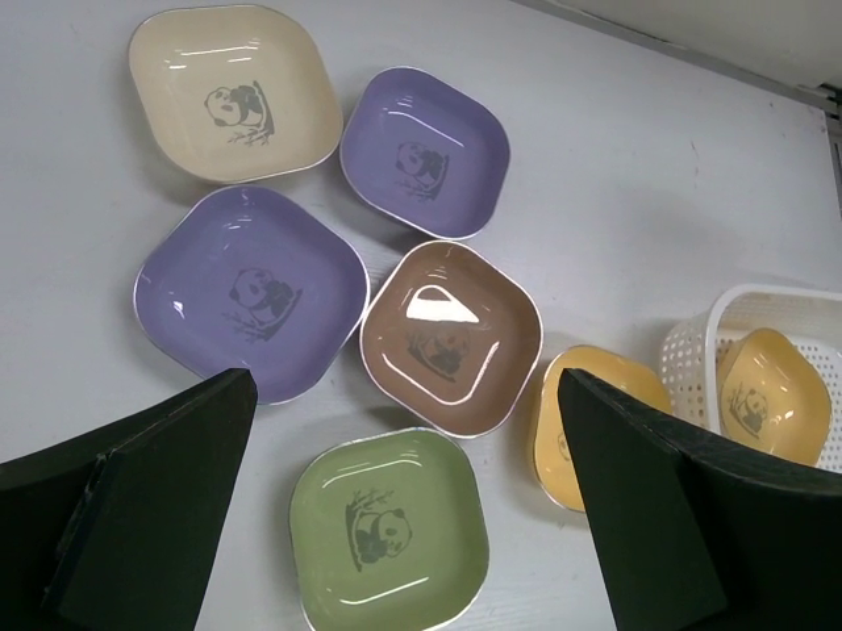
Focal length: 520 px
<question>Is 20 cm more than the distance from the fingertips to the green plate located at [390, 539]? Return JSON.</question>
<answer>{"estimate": false}</answer>
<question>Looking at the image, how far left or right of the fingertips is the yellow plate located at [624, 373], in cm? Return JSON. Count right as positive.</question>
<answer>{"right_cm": 19}</answer>
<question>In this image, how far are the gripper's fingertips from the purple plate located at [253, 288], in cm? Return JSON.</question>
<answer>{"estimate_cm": 28}</answer>
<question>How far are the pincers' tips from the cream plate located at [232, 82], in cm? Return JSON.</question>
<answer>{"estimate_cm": 38}</answer>
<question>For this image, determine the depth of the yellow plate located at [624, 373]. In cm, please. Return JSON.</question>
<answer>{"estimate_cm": 48}</answer>
